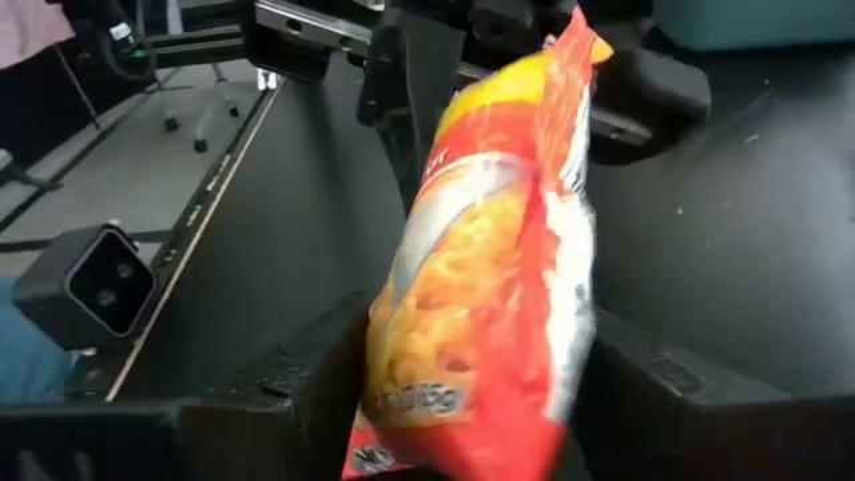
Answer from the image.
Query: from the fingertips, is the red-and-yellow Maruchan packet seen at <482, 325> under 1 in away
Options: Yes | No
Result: No
